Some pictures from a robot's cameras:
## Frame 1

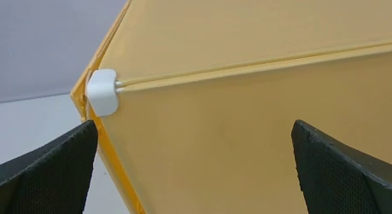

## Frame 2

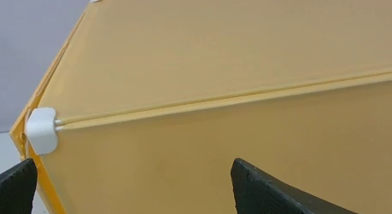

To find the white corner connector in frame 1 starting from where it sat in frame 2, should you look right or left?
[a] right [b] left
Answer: [a]
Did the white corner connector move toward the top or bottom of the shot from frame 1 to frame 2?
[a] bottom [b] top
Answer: [a]
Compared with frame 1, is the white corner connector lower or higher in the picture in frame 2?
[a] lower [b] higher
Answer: [a]
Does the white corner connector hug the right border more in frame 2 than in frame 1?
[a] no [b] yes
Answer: [a]
